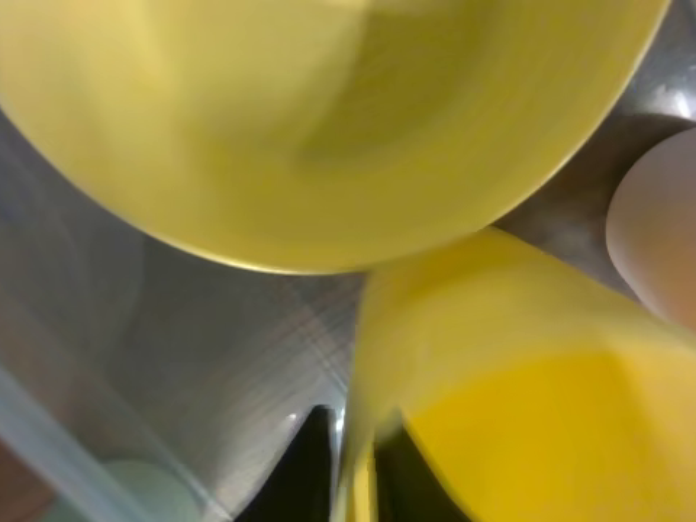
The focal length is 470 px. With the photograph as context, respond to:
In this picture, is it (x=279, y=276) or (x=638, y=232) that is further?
(x=279, y=276)

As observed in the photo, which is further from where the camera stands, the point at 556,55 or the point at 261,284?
the point at 261,284

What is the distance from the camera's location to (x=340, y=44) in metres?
0.120

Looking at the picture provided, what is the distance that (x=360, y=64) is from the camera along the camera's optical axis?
0.397 ft

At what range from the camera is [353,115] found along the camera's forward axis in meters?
0.124

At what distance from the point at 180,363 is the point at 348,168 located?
0.362ft

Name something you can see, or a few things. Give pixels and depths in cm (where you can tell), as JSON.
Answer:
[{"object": "bowl", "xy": [312, 131], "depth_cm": 12.5}, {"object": "yellow cup", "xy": [573, 421]}]

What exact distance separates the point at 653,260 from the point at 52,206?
19.0 centimetres

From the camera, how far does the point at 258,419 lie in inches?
7.51

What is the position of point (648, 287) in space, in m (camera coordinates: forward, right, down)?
(0.131, 0.086, 0.008)

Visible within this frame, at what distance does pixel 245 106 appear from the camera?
122mm

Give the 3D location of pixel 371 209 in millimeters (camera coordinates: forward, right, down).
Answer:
(105, 5, -11)

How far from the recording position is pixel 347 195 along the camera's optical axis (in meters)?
0.112

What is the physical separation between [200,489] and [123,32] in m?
0.179

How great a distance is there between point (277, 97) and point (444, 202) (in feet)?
0.181

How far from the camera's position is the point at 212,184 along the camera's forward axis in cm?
10.6

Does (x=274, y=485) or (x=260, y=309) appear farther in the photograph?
(x=260, y=309)

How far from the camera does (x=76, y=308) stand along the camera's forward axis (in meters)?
0.176
